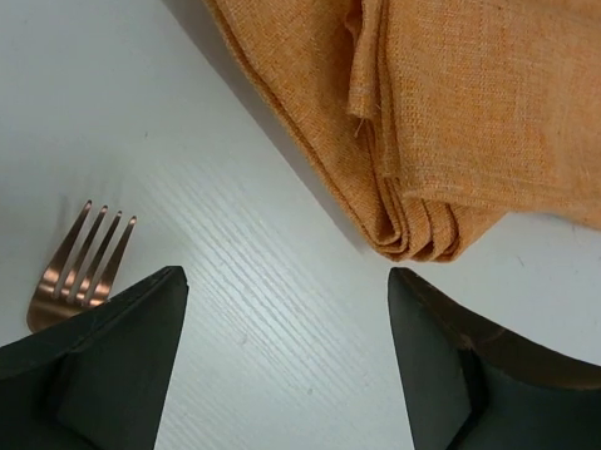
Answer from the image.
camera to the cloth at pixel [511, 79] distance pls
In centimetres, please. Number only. 25.2
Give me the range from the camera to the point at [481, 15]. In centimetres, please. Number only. 24.9
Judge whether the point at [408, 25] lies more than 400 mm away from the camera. no
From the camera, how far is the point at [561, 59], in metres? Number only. 0.275
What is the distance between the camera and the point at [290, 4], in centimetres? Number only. 23.0
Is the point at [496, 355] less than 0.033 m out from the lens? no
